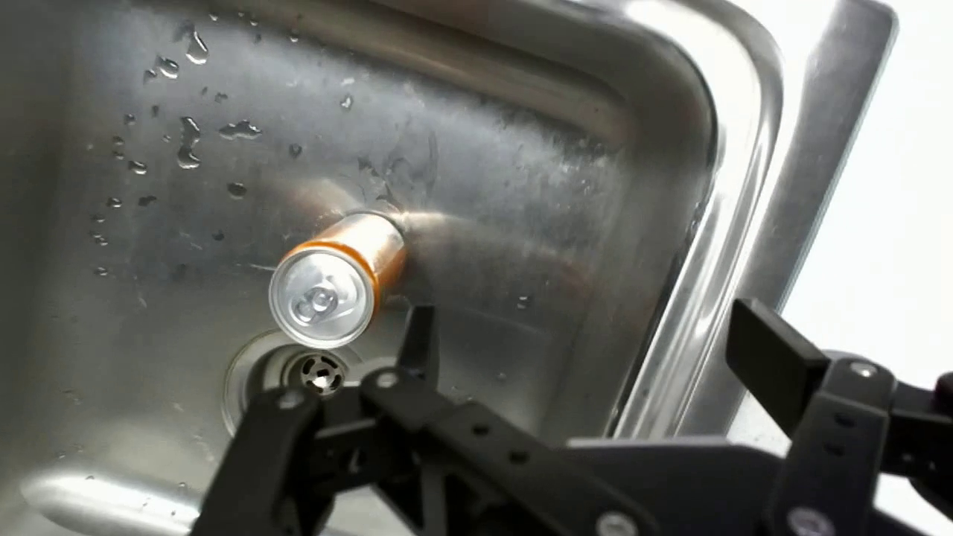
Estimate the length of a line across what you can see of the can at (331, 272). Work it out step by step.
True size ~ 5.0 cm
Endpoints: (293, 248), (380, 304)
Apparent size = sqrt((380 - 293)**2 + (304 - 248)**2) = 103 px
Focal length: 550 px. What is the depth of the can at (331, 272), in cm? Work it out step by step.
Distance = focal length * true size / apparent size = 550 * 5.0 / 103 = 26.7 cm
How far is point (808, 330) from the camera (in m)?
0.262
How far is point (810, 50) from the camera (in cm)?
23.7
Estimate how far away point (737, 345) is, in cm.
15.5
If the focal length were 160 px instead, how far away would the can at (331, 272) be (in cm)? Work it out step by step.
Distance = focal length * true size / apparent size = 160 * 5.0 / 103 = 7.8 cm
